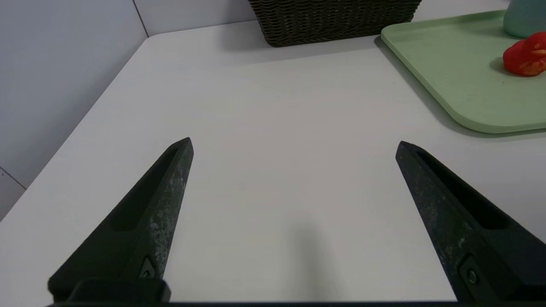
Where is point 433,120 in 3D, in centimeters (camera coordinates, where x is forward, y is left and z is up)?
(26.9, -15.9, 3.4)

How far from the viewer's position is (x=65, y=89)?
14.43 inches

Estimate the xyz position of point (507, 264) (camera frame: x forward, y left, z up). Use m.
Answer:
(0.065, -0.056, -0.026)

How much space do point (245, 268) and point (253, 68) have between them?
0.984ft

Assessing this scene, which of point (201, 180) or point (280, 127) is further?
point (280, 127)

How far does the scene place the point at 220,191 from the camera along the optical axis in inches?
9.30

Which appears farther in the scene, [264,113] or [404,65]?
[404,65]

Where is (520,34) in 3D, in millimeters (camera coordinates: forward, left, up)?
(369, -335, 163)

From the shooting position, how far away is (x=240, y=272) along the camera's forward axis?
18.2cm

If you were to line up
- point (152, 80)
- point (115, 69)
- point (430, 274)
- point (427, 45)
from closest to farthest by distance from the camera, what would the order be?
1. point (430, 274)
2. point (427, 45)
3. point (152, 80)
4. point (115, 69)

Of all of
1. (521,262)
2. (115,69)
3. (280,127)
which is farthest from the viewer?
(115,69)

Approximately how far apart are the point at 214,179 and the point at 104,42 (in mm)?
368

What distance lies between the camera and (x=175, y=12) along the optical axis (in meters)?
0.557

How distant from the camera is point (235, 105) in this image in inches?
13.16

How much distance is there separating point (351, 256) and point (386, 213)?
0.145ft

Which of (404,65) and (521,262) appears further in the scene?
(404,65)

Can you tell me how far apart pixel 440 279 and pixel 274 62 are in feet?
1.114

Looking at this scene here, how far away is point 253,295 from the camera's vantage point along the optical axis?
0.559ft

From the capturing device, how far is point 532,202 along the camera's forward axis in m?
0.192

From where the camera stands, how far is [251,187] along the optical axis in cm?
23.5

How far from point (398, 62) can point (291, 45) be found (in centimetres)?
16.9

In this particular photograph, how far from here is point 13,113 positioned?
29.6 centimetres

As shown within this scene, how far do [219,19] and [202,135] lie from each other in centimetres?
38.1
